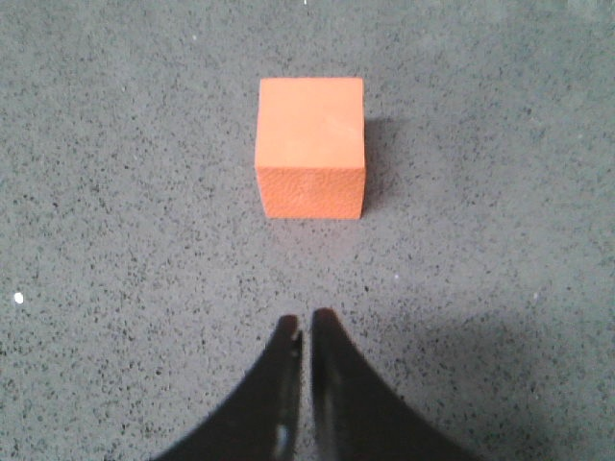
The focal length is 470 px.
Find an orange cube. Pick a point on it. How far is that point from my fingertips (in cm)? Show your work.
Where the fingertips would meet: at (316, 349), depth ≈ 11.7 cm
Orange cube: at (310, 146), depth ≈ 24.9 cm
Forward = object depth − fingertip depth = 24.9 − 11.7 = 13.2 cm
Right of the fingertips ≈ 0.0 cm
Down from the fingertips ≈ -7.0 cm
Total distance = √(forward² + right² + down²) = √(13.2² + 0.0² + (-7.0)²) = 14.9 cm
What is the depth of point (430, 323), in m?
0.26
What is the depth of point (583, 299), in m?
0.27
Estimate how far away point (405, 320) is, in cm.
26.3
